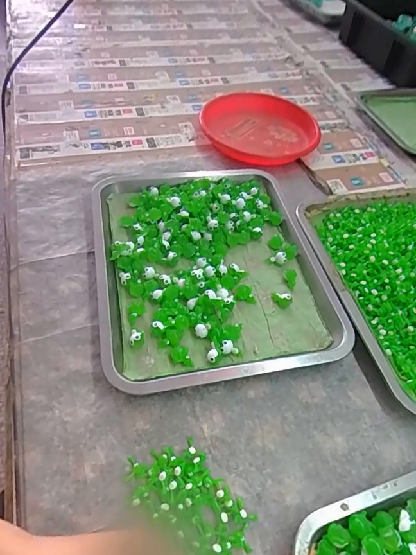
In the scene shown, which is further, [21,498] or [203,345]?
[203,345]

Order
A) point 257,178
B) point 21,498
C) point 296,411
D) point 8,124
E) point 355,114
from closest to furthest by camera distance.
1. point 21,498
2. point 296,411
3. point 257,178
4. point 8,124
5. point 355,114

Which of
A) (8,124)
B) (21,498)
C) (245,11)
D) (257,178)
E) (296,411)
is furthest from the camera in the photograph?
(245,11)

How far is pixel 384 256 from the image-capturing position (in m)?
0.459

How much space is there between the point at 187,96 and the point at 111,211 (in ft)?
1.076

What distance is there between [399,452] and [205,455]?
18.2 centimetres

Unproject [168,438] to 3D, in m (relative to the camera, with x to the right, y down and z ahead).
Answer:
(-0.036, 0.146, 0.348)

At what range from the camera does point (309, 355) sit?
1.276 feet

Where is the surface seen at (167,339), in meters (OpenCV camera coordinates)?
(-0.042, 0.064, 0.399)

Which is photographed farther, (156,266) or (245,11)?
(245,11)

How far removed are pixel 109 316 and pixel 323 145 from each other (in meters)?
0.456

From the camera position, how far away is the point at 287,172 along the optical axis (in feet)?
1.957

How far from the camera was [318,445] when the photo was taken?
1.166 ft

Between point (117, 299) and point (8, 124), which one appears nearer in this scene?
point (117, 299)

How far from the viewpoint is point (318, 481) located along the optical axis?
13.23 inches

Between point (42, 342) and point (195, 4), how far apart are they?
0.937m

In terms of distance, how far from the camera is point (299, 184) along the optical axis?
0.579 metres

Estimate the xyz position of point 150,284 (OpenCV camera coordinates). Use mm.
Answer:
(-65, 8, 437)

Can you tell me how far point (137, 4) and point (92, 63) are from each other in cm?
30.6

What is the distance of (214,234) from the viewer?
0.489 meters

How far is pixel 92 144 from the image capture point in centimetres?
60.0

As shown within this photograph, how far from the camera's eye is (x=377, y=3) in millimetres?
853

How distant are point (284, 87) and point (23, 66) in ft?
1.671
